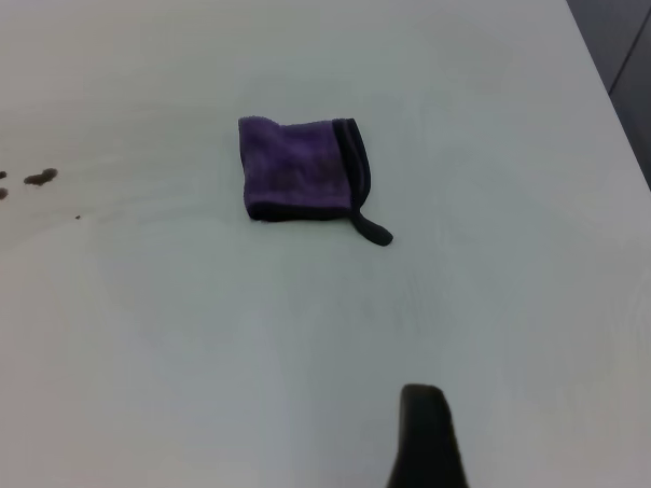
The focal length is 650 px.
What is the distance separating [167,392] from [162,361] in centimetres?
2.6

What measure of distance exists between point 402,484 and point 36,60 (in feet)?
2.332

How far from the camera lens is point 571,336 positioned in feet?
1.715

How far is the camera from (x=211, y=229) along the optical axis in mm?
574

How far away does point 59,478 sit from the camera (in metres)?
0.453

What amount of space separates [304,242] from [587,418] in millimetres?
259

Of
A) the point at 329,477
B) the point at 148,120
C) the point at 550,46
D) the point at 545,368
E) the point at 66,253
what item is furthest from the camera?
the point at 550,46

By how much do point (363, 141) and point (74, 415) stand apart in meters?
0.351

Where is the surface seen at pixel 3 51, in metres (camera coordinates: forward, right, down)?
(0.697, -0.341, -0.204)

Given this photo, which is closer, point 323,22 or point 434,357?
point 434,357

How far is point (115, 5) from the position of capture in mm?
742

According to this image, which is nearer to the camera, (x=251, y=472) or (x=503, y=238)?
(x=251, y=472)

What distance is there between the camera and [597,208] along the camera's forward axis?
1.953ft

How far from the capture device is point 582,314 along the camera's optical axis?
534 mm

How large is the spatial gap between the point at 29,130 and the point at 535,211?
0.481 m

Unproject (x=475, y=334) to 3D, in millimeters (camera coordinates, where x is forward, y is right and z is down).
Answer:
(521, 119, 72)

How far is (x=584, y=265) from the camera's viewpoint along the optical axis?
1.839 ft

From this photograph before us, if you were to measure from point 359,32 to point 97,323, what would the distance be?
1.377ft

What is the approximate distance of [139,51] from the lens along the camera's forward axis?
701 mm

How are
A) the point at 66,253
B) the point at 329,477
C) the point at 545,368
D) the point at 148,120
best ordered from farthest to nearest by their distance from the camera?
the point at 148,120 → the point at 66,253 → the point at 545,368 → the point at 329,477

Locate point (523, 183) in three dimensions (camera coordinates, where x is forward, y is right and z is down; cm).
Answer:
(61.0, 18.2, -5.6)

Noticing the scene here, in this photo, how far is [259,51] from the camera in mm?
705

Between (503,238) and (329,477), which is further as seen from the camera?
(503,238)
